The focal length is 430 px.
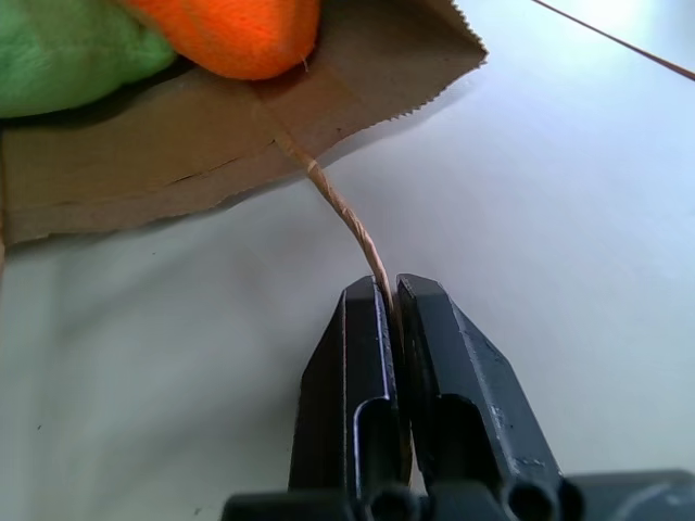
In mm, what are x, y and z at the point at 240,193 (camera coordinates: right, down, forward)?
(-33, -22, 139)

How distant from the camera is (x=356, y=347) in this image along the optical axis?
0.070m

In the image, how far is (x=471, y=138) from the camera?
14.1 cm

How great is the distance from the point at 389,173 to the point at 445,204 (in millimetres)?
20

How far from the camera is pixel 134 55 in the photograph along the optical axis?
0.146 meters

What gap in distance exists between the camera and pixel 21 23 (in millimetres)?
124

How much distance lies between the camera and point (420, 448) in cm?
6.7

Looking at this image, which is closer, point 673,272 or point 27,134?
point 673,272

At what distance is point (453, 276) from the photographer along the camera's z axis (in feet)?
0.381

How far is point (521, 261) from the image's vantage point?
11.7cm

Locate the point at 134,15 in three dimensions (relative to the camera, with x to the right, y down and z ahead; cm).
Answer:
(-6.8, -8.0, 13.7)

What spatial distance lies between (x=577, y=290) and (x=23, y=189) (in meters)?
0.171

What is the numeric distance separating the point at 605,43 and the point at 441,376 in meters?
0.168

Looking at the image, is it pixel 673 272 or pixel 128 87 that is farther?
pixel 128 87

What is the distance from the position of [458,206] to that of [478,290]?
28mm

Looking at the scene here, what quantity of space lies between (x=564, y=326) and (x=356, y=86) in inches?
3.97

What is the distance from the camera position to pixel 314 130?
14.2 centimetres

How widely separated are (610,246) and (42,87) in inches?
7.03

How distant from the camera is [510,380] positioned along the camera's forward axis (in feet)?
0.216

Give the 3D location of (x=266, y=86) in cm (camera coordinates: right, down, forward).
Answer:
(-2.7, -6.3, 15.3)
